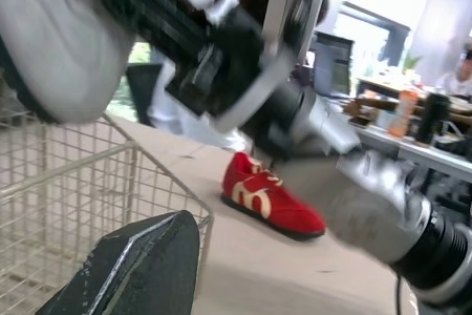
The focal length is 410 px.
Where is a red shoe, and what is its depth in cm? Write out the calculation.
Pixel: (252, 190)
Edge pixels: (225, 172), (320, 235)
Size in the image = √((320 - 225)² + (235 - 172)²) = 114 px
Physical size ≈ 15.1 cm
Depth = focal length × physical size / size in the image = 410 × 15.1 / 114 = 54.3 cm
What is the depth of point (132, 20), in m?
0.204
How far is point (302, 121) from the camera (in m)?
0.246
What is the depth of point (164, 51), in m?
0.215
